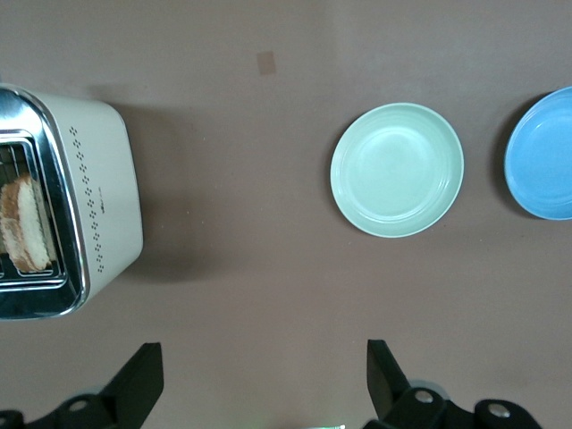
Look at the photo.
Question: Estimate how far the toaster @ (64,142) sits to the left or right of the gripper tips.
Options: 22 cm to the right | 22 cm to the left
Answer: 22 cm to the left

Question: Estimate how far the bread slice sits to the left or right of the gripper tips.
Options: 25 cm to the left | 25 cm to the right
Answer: 25 cm to the left

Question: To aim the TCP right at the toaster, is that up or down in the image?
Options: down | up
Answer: up

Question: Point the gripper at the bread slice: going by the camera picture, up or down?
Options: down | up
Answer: up

